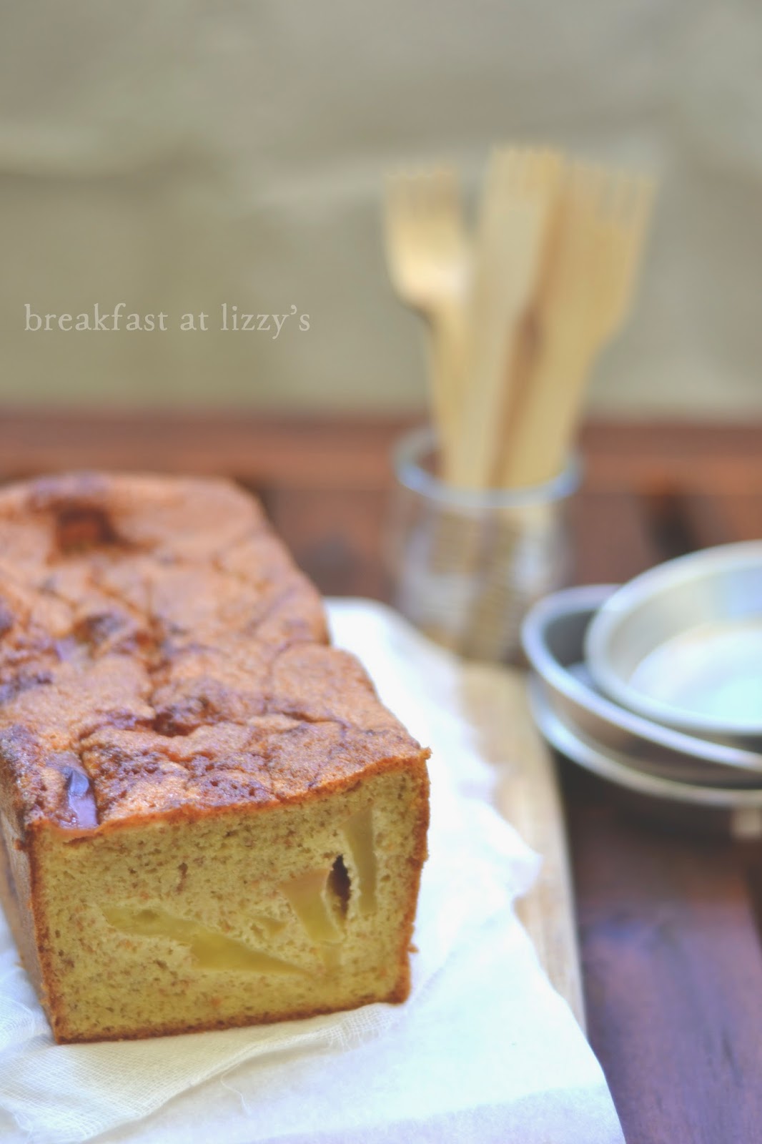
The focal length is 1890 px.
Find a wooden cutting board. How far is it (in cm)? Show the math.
Location: (529, 818)
Endpoints: (491, 667), (584, 1027)
Apparent size = √((584 - 491)² + (1027 - 667)²) = 372 px
Real size ≈ 11.2 cm
Depth = focal length · real size / apparent size = 1890 · 11.2 / 372 = 56.9 cm
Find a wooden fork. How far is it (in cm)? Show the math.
Location: (501, 295)
Endpoints: (467, 487), (527, 151)
Apparent size = √((527 - 467)² + (487 - 151)²) = 341 px
Real size ≈ 11.2 cm
Depth = focal length · real size / apparent size = 1890 · 11.2 / 341 = 62.1 cm
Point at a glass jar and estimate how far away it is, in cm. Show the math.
Location: (474, 553)
Endpoints: (405, 436), (517, 656)
Apparent size = √((517 - 405)² + (656 - 436)²) = 247 px
Real size ≈ 8.4 cm
Depth = focal length · real size / apparent size = 1890 · 8.4 / 247 = 64.3 cm
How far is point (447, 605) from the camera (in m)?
0.645
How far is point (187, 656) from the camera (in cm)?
51.7
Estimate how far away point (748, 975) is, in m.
0.519
